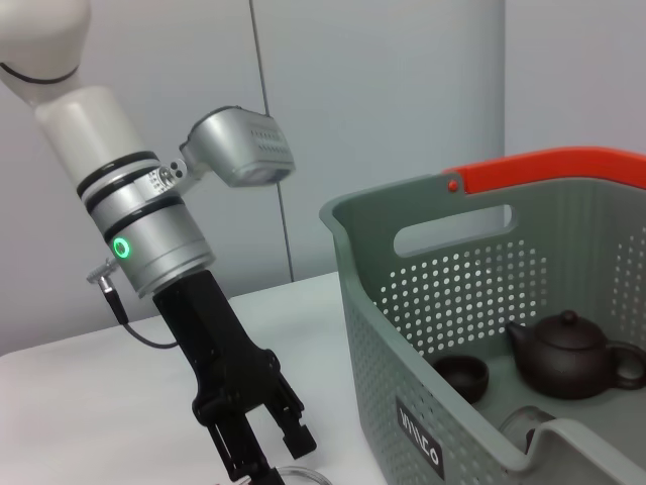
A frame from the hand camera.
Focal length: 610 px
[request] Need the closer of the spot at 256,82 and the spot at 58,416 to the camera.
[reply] the spot at 58,416
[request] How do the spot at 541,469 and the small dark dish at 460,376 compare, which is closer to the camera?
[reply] the spot at 541,469
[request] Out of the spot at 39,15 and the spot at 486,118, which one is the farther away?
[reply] the spot at 486,118
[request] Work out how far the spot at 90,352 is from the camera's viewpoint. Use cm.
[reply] 67.8 cm
